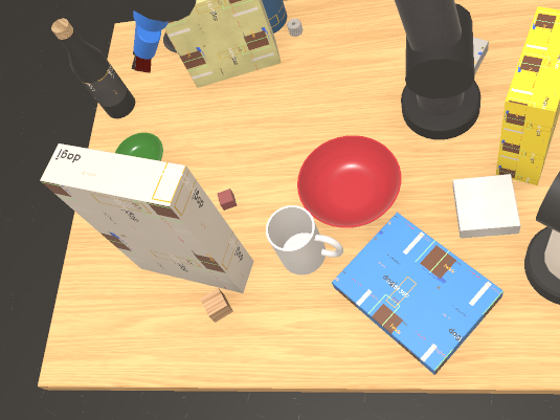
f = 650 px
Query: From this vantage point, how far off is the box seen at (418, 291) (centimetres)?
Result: 92.7
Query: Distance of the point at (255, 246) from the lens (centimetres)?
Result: 104.5
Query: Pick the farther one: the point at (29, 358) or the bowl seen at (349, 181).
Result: point at (29, 358)
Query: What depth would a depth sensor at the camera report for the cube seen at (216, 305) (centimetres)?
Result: 98.2
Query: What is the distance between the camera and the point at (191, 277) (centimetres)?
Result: 102.0
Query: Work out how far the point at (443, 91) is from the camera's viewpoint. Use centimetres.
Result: 94.9
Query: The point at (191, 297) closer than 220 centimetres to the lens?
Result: yes
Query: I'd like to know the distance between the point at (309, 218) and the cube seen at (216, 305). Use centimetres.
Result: 19.2
